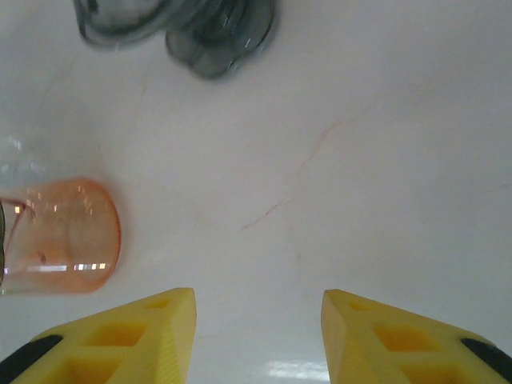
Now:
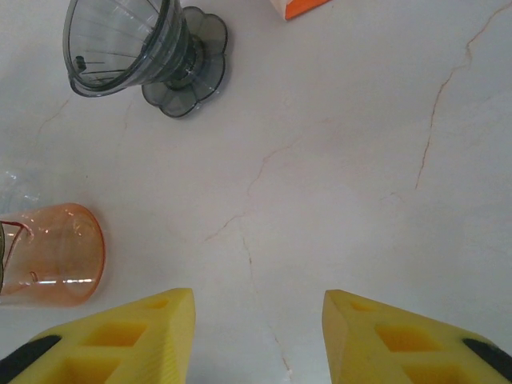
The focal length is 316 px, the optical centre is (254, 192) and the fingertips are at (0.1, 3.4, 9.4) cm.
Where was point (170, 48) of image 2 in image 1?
out of view
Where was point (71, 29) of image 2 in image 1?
out of view
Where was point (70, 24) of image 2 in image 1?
out of view
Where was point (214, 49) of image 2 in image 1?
out of view
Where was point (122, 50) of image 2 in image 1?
out of view
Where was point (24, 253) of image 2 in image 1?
[29, 233]
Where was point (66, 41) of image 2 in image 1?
out of view
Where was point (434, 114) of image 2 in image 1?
out of view
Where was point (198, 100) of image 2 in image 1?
[235, 59]
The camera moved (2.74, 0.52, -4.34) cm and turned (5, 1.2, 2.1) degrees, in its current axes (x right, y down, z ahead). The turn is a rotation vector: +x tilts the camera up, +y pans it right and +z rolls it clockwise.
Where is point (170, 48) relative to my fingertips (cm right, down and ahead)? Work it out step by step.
In image 1: out of view, so can't triangulate
Estimated depth ≈ 20.9 cm
Right of the camera = (x − centre x) × depth ÷ focal length = (170 − 254) × 20.9 ÷ 316 = -5.6 cm
Down from the camera = (y − centre y) × depth ÷ focal length = (48 − 192) × 20.9 ÷ 316 = -9.5 cm
Offset = (right, down, depth) − fingertips = (-5.6, -9.5, 20.9) − (0.1, 3.4, 9.4) = (-5.7, -12.9, 11.5) cm
Would closing now pinch that exact spot? no
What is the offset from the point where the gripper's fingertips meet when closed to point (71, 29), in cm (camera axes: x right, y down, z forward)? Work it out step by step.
In image 1: out of view, so can't triangulate
Estimated depth ≈ 23.2 cm
Right of the camera ≈ -13.6 cm
Down from the camera ≈ -12.1 cm
Offset = (right, down, depth) − fingertips = (-13.6, -12.1, 23.2) − (0.1, 3.4, 9.4) = (-13.7, -15.5, 13.8) cm
Would closing now pinch that exact spot? no
